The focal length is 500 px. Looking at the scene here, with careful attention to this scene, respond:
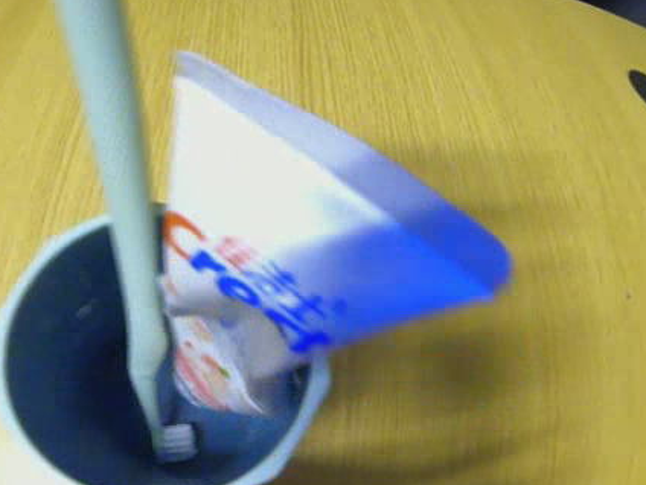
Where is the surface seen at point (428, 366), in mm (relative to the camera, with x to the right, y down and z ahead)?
(50, 61, 211)

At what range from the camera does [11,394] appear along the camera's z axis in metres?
0.090

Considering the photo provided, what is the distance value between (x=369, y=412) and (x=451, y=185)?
0.449 feet

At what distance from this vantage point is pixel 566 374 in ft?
0.723

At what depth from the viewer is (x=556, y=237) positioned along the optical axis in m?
0.254

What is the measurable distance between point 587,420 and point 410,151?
18.4cm

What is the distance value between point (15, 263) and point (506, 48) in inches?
14.24

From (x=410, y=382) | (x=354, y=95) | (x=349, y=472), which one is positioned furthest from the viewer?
(x=354, y=95)

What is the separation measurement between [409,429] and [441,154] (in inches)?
6.31

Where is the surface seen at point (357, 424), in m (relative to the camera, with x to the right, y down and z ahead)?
(0.018, 0.085, 0.195)

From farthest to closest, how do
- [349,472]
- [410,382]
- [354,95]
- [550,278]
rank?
[354,95], [550,278], [410,382], [349,472]

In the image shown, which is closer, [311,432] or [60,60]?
[311,432]

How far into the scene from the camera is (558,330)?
0.230 metres

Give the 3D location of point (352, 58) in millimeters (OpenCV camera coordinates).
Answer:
(25, -129, 290)

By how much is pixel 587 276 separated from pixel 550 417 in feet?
0.289

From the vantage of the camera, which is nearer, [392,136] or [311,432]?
[311,432]

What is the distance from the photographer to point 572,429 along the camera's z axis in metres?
0.208

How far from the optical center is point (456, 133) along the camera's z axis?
0.898 feet

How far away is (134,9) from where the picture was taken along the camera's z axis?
0.289 m

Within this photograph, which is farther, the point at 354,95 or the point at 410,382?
the point at 354,95

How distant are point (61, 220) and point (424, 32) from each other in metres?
0.276

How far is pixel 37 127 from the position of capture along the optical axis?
23.3 centimetres

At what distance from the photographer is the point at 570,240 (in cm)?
25.5
